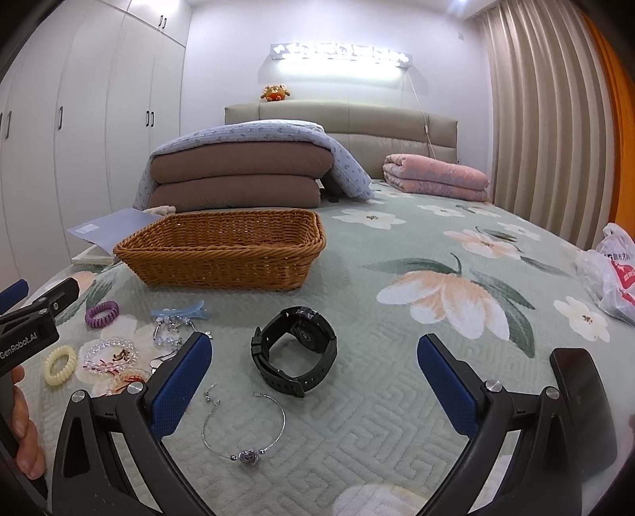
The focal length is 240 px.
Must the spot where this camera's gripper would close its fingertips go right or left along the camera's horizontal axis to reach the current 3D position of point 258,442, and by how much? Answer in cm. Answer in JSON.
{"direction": "left", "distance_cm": 3.8}

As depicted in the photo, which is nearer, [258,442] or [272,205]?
[258,442]

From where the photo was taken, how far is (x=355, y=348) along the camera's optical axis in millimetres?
207

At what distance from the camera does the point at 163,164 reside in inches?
25.79

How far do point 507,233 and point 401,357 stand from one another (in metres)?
0.700

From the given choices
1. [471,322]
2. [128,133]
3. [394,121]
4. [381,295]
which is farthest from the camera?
[394,121]

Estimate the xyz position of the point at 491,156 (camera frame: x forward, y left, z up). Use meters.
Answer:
(1.723, -1.680, 1.040)

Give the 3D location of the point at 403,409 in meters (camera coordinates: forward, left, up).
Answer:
(0.145, -0.062, -0.104)

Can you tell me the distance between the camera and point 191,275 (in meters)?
0.274

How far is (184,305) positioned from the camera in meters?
0.254

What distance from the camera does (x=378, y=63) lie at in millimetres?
1487

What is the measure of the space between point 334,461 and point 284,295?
0.200 m

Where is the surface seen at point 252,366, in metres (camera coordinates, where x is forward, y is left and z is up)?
(0.185, 0.053, -0.084)

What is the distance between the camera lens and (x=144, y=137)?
124.9 cm

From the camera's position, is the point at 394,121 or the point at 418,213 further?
the point at 394,121

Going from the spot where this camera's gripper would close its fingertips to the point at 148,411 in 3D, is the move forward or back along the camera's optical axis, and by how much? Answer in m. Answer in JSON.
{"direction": "back", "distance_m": 0.077}

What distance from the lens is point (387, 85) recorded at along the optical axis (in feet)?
5.203

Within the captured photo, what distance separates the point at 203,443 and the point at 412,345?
7.56 inches

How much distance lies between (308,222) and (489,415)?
1.189ft

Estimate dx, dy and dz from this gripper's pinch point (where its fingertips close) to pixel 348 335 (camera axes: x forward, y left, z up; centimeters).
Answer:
(9.3, -2.9, -3.1)

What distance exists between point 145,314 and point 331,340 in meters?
0.221

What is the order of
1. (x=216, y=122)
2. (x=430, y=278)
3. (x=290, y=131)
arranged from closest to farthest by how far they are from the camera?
(x=430, y=278) → (x=290, y=131) → (x=216, y=122)

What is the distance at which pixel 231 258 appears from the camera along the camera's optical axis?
0.804 feet

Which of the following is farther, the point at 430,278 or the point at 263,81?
the point at 263,81

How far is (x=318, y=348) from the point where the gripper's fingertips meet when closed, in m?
0.075

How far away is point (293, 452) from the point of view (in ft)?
0.386

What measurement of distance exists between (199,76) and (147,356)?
2.385m
